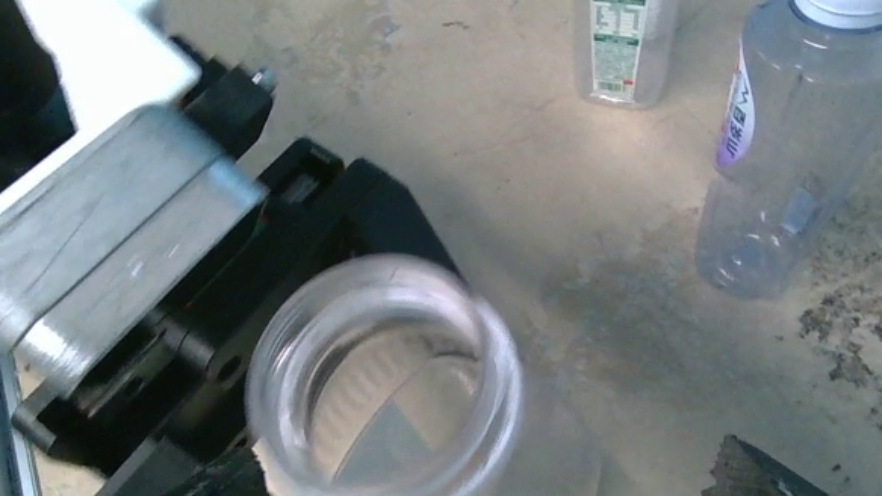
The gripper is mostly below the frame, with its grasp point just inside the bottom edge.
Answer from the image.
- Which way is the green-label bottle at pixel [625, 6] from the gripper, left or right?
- Right.
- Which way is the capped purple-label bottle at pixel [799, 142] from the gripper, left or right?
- Right.
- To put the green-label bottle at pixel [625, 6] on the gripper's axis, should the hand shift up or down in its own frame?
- Up.
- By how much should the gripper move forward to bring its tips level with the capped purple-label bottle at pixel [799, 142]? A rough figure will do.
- 14 centimeters.
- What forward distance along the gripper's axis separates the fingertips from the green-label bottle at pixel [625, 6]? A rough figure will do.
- 29 centimeters.
